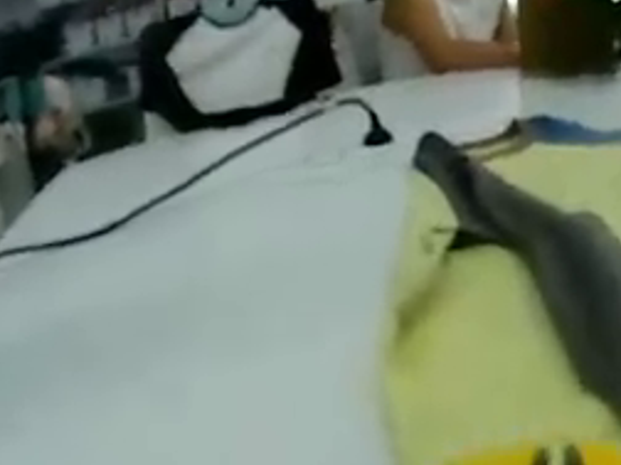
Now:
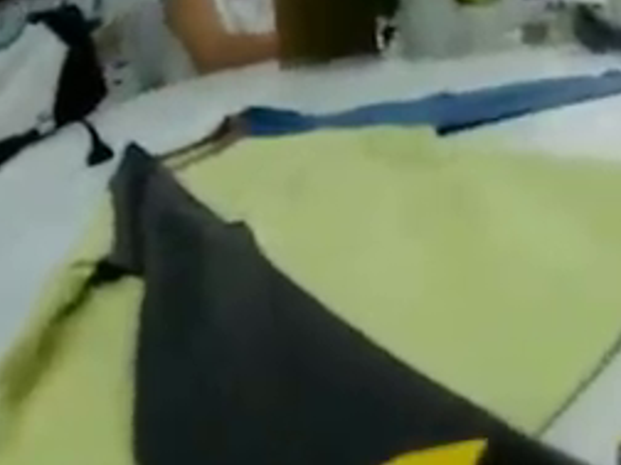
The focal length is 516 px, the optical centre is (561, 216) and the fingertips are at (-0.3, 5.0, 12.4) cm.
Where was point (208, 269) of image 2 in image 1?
[582, 247]
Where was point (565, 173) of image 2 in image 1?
out of view
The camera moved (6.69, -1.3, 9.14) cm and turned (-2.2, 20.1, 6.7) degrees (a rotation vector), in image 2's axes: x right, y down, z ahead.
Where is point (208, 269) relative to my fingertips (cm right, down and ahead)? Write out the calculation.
Match in image 1: (582, 247)
Lens distortion: too large to triangulate
Estimated depth ≈ 18.5 cm
Right of the camera ≈ -15.4 cm
Down from the camera ≈ 2.3 cm
Offset = (right, down, depth) - fingertips = (-15.4, 2.3, 18.5) - (-0.3, 5.0, 12.4) = (-15.1, -2.7, 6.1) cm
Would the fingertips close on that exact spot? no
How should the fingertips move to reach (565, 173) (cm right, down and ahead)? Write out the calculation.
Match in image 1: out of view, so can't triangulate
Estimated depth ≈ 28.9 cm
Right of the camera = (x - centre x) × depth / focal length = (565 - 561) × 28.9 / 516 = 0.2 cm
Down from the camera = (y - centre y) × depth / focal length = (173 - 216) × 28.9 / 516 = -2.4 cm
Offset = (right, down, depth) - fingertips = (0.2, -2.4, 28.9) - (-0.3, 5.0, 12.4) = (0.5, -7.4, 16.5) cm
Would the fingertips close on that exact spot? no
